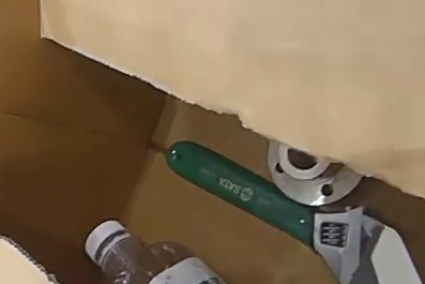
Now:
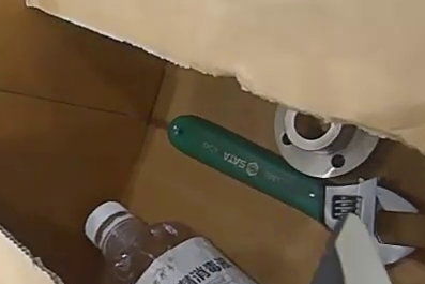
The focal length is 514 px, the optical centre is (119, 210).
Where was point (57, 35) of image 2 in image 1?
[67, 65]
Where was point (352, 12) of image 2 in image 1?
[343, 64]
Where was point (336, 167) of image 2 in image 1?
[325, 196]
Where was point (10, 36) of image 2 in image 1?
[24, 64]
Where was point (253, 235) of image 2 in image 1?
[245, 256]
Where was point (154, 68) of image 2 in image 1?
[157, 98]
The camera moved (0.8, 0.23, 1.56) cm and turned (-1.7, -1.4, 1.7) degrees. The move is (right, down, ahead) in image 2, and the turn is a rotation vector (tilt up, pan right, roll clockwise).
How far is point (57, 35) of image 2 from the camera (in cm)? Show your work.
Match in image 1: (67, 65)
Lens distortion: small
Corrected for the turn = (67, 65) rotated by (1.7, 1.4, -1.7) degrees = (75, 50)
Disparity in x = 75 − 57 = 18 px
Pixels from centre = 75 − 119 = -44 px
Depth = (focal length × move right − pixels from centre × move ahead) / disparity = (514 × 0.8 − (-44) × 1.56) / 18 = (411.2 − (-68.64)) / 18 = 479.84 / 18 = 26.7 cm
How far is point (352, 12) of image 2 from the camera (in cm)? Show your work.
Match in image 1: (343, 64)
Lens distortion: too large to triangulate
Depth by eye ≈ 13.7 cm
